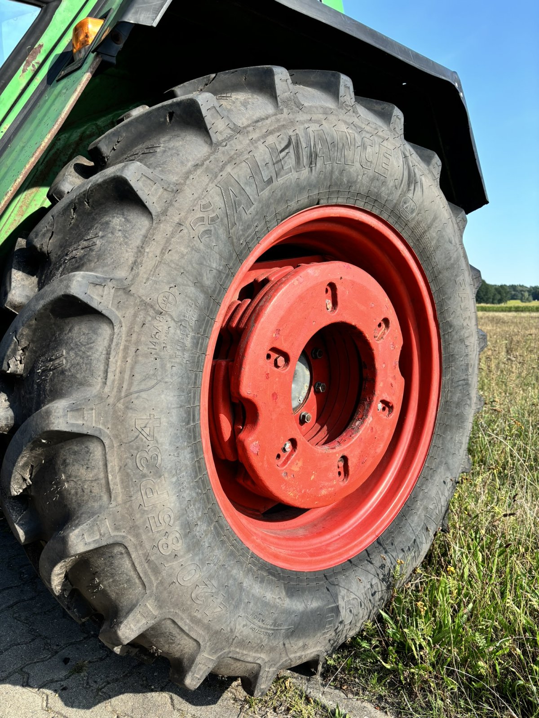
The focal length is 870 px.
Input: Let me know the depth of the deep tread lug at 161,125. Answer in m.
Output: 2.015 m.
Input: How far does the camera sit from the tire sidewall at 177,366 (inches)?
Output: 75.0 in.
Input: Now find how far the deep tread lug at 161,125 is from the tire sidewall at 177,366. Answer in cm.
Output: 56.9 cm.
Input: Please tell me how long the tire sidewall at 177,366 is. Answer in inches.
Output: 51.0 in.
